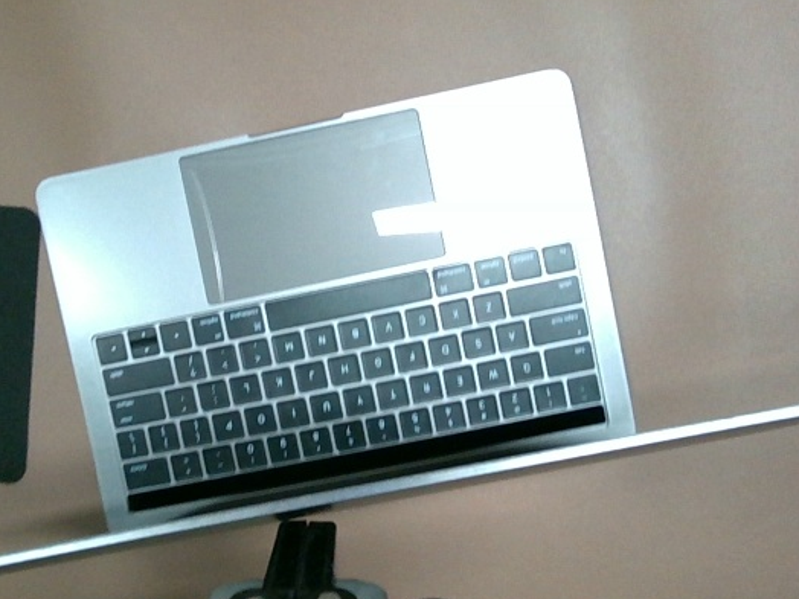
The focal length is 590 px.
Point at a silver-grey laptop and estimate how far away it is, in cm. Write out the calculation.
Position in the image: (351, 305)
Opposite edges: (76, 364), (603, 254)
Span in the image = sqrt((603 - 76)^2 + (364 - 254)^2) = 538 px
Real span: about 30.2 cm
Depth = focal length * real span / span in the image = 590 * 30.2 / 538 = 33.1 cm
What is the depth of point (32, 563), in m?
0.346
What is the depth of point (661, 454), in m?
0.329
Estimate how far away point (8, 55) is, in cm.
33.8
